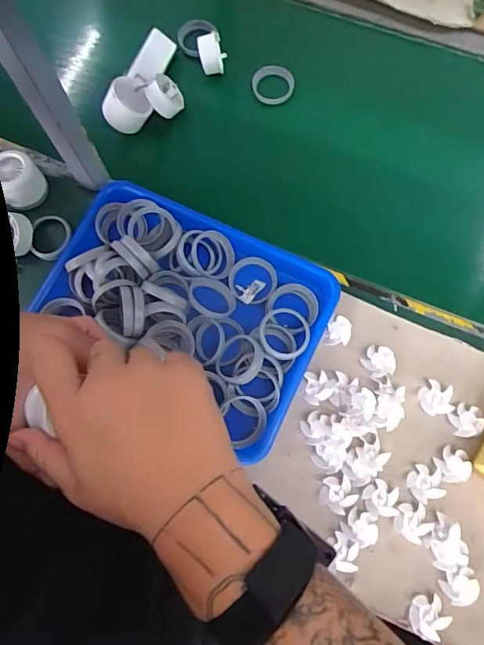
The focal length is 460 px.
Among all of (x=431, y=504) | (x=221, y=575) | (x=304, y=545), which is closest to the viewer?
(x=221, y=575)

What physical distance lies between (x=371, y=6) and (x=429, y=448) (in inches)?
26.60

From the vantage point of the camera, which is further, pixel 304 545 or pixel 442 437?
pixel 442 437

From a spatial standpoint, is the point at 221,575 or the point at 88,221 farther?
the point at 88,221

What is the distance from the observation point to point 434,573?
1.614 feet

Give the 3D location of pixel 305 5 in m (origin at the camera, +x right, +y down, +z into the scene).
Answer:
(0.105, -0.531, 0.761)

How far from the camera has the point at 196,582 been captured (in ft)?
0.74

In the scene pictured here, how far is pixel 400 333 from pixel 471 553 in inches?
10.12

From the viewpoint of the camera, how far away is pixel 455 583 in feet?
1.58

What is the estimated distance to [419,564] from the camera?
49.8cm

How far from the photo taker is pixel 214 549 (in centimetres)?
22.5

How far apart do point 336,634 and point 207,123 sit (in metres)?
0.68

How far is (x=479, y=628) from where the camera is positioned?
19.36 inches

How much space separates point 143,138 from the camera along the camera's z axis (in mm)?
720

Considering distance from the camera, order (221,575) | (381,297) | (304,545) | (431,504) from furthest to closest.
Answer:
(381,297), (431,504), (304,545), (221,575)

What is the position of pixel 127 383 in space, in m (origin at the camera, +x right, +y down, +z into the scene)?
(-0.064, 0.035, 0.256)

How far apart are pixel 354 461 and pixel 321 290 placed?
20.4cm

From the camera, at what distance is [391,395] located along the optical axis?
0.52m

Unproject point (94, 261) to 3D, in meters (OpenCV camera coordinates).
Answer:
(-0.179, -0.074, 0.553)

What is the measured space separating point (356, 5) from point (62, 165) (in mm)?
531

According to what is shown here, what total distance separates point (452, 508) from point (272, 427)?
218 millimetres

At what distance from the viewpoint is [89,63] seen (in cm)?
84.4

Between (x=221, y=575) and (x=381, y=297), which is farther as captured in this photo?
(x=381, y=297)
